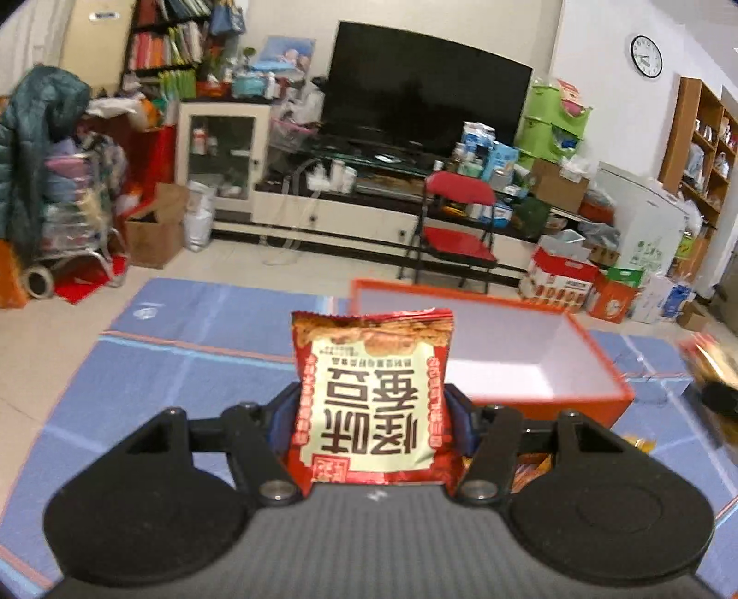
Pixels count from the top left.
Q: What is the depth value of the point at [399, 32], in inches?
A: ~50.7 in.
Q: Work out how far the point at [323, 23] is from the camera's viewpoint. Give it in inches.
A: ~58.5 in.
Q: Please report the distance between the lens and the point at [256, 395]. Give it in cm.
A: ~33.4 cm.
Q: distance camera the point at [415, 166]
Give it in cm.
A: ~152.5 cm.
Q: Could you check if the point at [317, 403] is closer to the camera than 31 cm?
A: Yep.
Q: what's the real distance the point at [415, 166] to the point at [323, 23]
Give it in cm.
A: ~112.2 cm.
